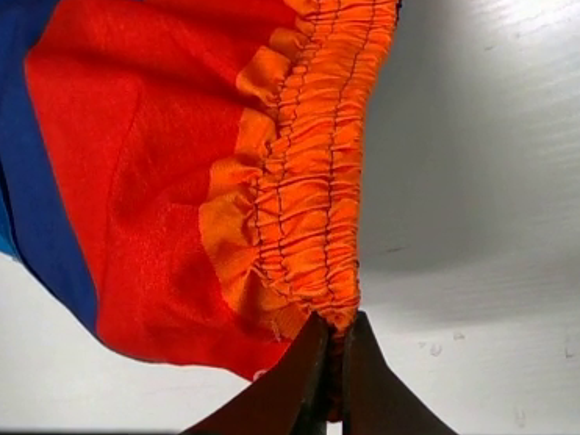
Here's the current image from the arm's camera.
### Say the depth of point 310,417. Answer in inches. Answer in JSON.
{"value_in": 3.3}

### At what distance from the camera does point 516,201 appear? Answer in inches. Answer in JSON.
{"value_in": 9.9}

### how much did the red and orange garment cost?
can't tell from the photo

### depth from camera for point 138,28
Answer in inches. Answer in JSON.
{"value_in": 7.7}

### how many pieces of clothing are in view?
There's one.

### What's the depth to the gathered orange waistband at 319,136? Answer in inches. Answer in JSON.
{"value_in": 6.1}

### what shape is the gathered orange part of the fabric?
long ruffled strip

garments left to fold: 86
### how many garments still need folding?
There are 86 garments left to fold.

